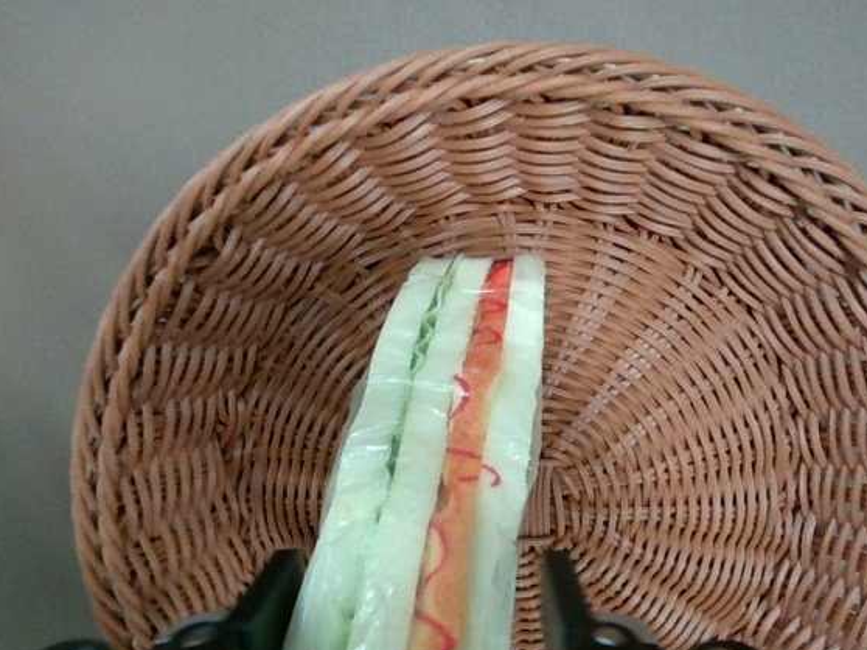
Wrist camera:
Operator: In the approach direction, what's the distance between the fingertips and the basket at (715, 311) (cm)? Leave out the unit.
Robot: 6.8
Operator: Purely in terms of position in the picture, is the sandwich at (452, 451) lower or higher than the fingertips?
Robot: higher
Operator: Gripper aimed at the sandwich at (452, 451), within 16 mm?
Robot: no
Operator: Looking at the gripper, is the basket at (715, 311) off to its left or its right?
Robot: right
